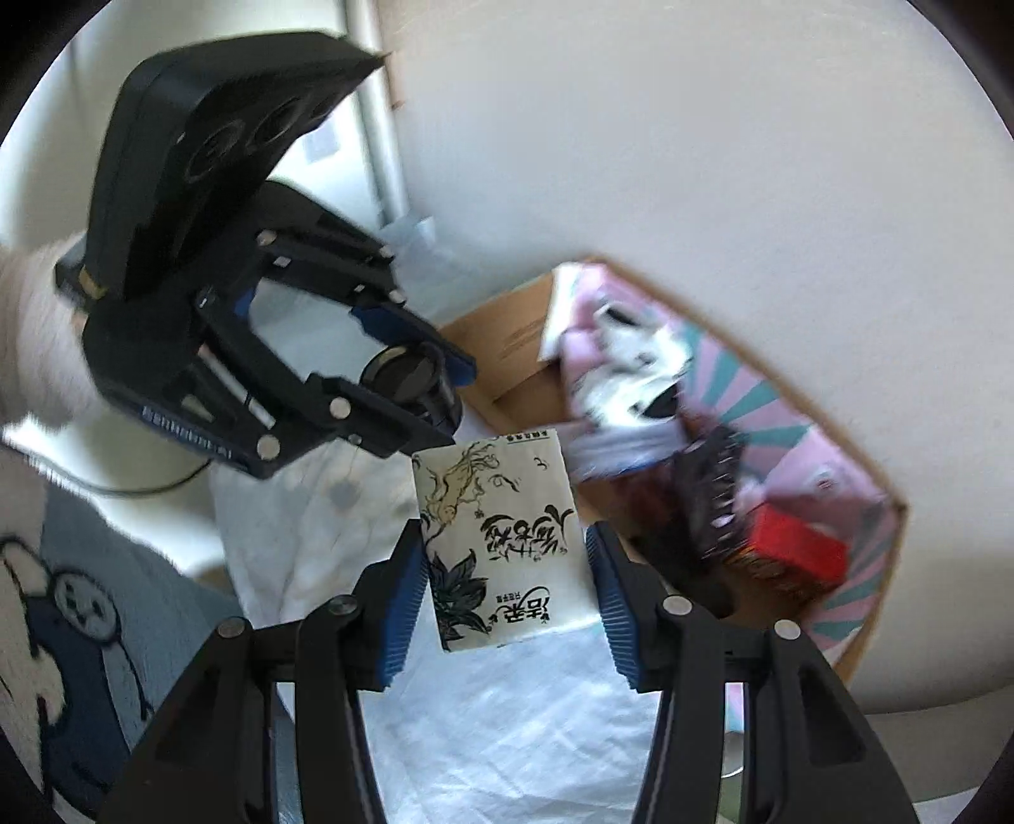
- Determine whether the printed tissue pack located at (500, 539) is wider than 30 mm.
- Yes.
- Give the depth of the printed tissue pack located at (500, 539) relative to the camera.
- Approx. 105 mm.
